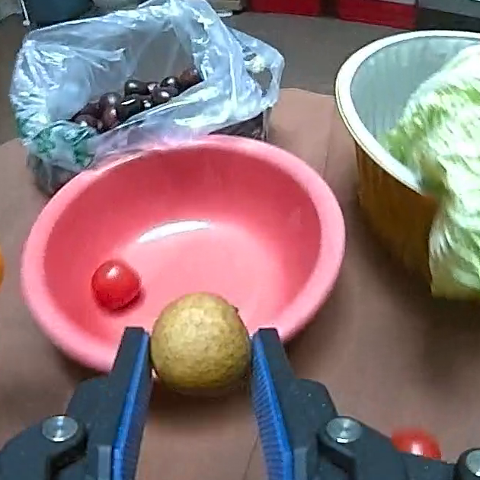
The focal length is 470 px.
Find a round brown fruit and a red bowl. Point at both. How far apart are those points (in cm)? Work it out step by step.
Round brown fruit: at (199, 354), depth ≈ 11.2 cm
Red bowl: at (296, 191), depth ≈ 30.4 cm
Offset in the image plane ≈ 8.4 cm
Depth offset = 30.4 − 11.2 = 19.2 cm
Straight-line distance = √(offset in the image plane² + depth offset²) = √(8.4² + 19.2²) = 21.0 cm
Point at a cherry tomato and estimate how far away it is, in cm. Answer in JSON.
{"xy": [114, 284], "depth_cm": 29.4}
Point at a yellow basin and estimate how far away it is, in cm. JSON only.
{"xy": [372, 92], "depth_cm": 33.6}
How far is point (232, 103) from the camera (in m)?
0.325
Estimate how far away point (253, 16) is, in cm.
202.2
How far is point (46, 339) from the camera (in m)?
0.299
